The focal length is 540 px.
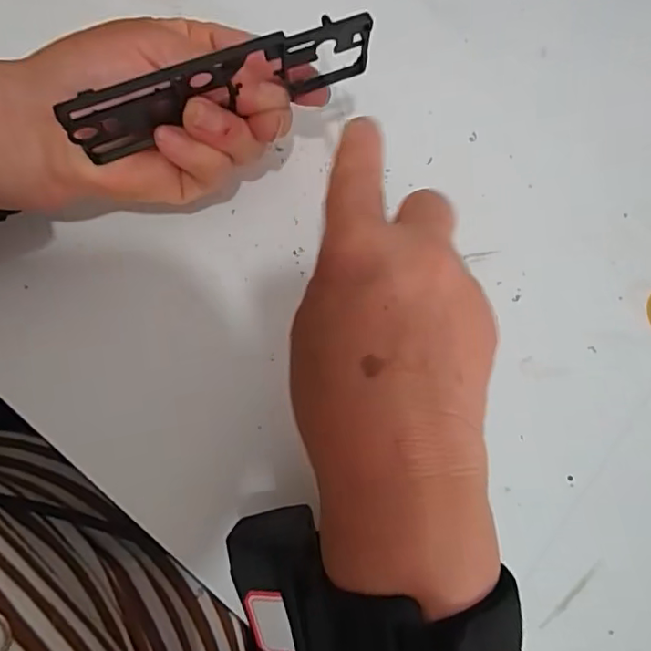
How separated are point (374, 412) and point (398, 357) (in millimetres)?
18

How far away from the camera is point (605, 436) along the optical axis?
0.782ft

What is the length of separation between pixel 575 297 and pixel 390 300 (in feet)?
0.440

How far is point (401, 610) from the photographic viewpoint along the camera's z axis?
0.155 meters

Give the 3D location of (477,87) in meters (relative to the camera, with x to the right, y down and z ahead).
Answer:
(0.085, -0.131, 0.293)

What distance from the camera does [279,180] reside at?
0.938 ft

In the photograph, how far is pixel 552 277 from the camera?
0.857 ft

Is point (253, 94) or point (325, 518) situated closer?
point (325, 518)

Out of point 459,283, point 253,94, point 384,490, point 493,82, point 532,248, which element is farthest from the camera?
point 493,82

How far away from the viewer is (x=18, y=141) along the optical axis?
22.3 cm

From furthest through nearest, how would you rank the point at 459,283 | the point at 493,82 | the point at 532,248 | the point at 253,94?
the point at 493,82 → the point at 532,248 → the point at 253,94 → the point at 459,283

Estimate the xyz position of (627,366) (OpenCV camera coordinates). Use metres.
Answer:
(0.142, 0.019, 0.246)

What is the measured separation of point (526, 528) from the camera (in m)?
0.232

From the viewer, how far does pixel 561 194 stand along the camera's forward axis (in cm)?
27.2

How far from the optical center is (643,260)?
25.9cm

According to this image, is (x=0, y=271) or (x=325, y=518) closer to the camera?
(x=325, y=518)

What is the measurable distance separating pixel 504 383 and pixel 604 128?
0.494 ft

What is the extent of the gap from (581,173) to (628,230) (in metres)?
0.038

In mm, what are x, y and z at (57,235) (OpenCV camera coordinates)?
(-137, -46, 288)

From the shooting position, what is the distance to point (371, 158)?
0.201 metres

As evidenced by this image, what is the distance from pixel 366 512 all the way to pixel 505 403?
114 mm

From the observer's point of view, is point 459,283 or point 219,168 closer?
point 459,283

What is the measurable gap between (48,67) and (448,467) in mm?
213
